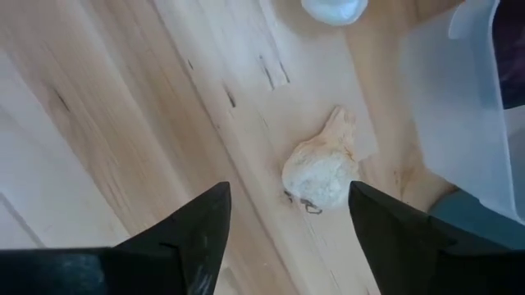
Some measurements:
Question: Right or left: which way to slide the gripper toward the small beige garlic bulb seen at column 320, row 174?
Answer: right

